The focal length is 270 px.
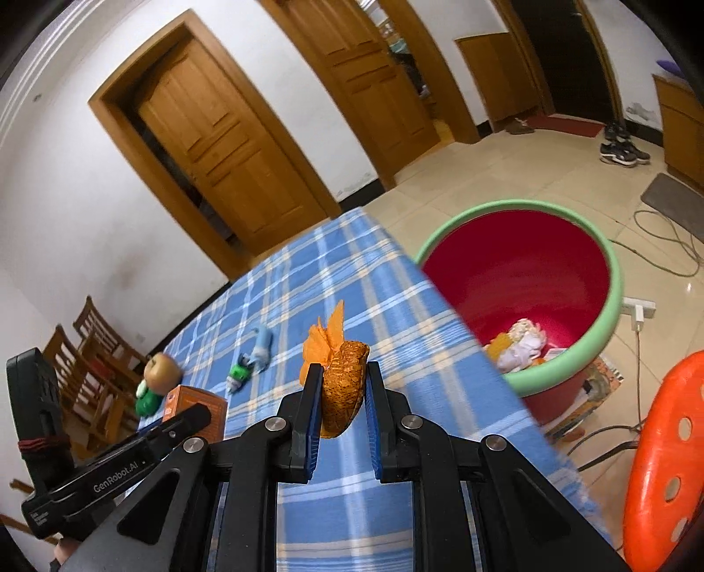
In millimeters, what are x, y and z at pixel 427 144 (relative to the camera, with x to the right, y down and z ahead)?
(739, -1421, 2095)

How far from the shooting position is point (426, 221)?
136.2 centimetres

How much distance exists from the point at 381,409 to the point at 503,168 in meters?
1.781

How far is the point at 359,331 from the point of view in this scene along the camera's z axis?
0.837 ft

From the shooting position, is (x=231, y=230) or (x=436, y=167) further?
(x=231, y=230)

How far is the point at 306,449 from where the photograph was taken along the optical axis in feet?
0.233

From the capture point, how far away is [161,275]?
1753mm

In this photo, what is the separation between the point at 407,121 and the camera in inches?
76.09

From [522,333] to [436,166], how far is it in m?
1.806

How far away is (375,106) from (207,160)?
1395 millimetres

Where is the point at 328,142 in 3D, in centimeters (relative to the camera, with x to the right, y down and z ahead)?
(-12.0, -105.4, 159.0)

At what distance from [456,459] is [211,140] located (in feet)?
7.460

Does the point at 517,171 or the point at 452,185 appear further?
the point at 452,185

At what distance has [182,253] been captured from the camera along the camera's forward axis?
1724 millimetres

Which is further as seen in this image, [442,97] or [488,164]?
[442,97]

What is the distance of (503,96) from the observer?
1538mm

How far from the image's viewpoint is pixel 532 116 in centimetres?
163.8
